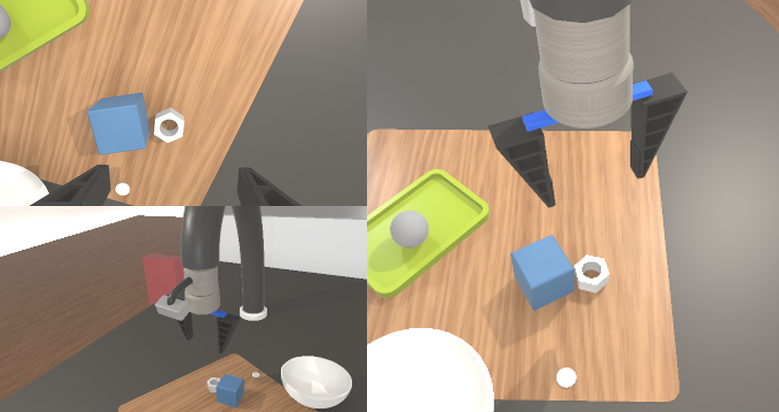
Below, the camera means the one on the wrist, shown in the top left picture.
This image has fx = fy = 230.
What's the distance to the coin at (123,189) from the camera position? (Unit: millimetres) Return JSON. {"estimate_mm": 288}
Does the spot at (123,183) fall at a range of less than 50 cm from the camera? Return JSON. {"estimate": true}
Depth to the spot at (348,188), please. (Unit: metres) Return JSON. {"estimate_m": 0.304}
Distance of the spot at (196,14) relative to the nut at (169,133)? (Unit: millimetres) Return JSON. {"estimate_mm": 132}
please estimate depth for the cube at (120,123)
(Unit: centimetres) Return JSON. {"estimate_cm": 21.3}
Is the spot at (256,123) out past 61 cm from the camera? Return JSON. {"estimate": false}
